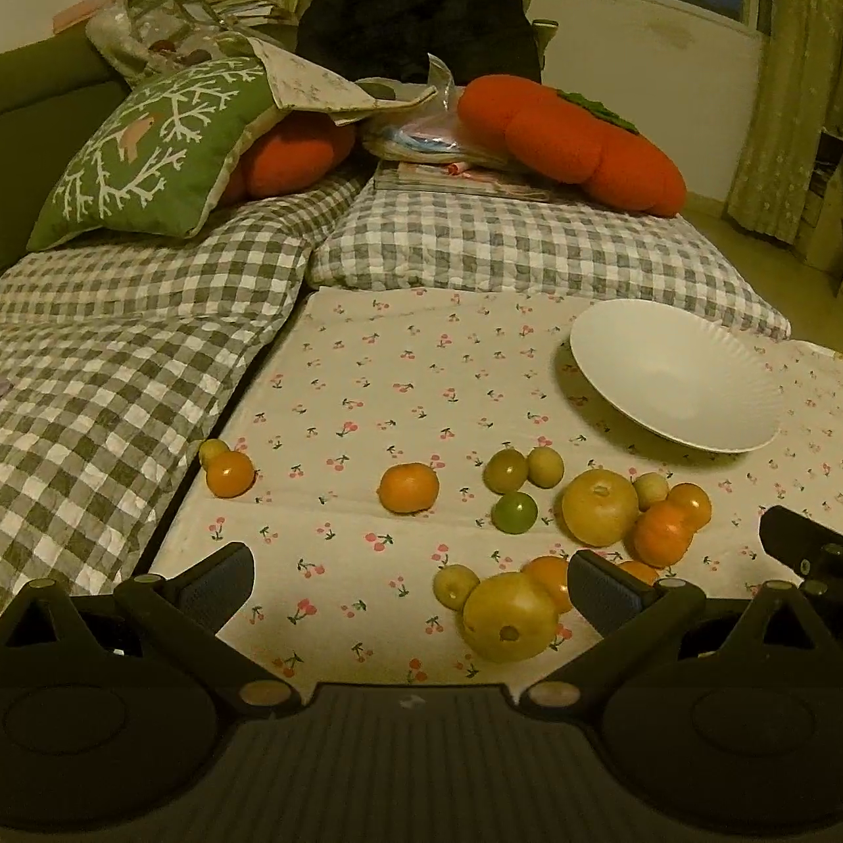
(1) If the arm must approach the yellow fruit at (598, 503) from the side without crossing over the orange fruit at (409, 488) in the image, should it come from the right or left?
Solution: Right
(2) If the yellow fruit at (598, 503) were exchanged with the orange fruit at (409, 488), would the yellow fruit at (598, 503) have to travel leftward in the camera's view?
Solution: Yes
